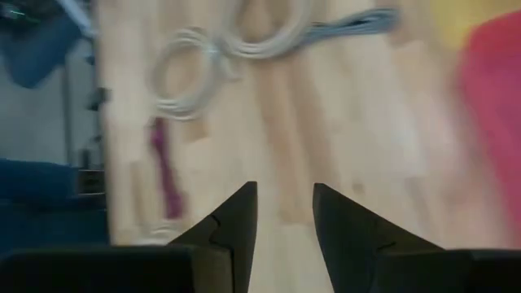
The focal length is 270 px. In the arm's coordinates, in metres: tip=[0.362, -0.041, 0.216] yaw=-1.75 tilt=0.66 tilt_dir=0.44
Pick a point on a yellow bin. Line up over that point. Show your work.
Yellow bin: at (460, 15)
Spot straight below the gripper: (349, 192)
Offset right in the image ≈ 0.123 m
Offset up in the image ≈ 0.187 m
Image right, in the arm's axes = (cos(yaw), sin(yaw)) = (cos(-1.75), sin(-1.75)) = (-0.178, -0.984)
Image up, in the arm's axes = (-sin(yaw), cos(yaw)) = (0.984, -0.178)
Move = offset right * image right + offset up * image up = 0.123 * (-0.178, -0.984) + 0.187 * (0.984, -0.178) = (0.162, -0.154) m
Target = tip + move = (0.362, -0.041) + (0.162, -0.154) = (0.524, -0.195) m
Length of the move = sqrt(0.162^2 + (-0.154)^2) = 0.224 m
Lined up to begin with (within 0.02 m)? 0.224 >= 0.02, so no
